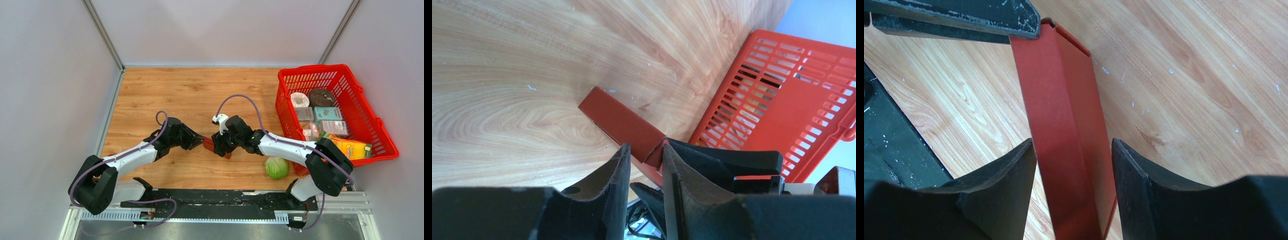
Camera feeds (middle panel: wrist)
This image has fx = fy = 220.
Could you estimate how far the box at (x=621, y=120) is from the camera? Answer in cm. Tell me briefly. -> 16.6 cm, roughly.
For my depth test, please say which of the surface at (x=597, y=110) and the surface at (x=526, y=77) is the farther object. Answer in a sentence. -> The farther one is the surface at (x=597, y=110).
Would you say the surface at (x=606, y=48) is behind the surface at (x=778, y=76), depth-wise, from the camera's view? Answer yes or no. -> no
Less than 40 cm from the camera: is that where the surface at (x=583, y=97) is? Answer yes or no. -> yes
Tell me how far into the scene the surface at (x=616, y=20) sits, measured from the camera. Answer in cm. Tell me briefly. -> Estimated at 16.5 cm.
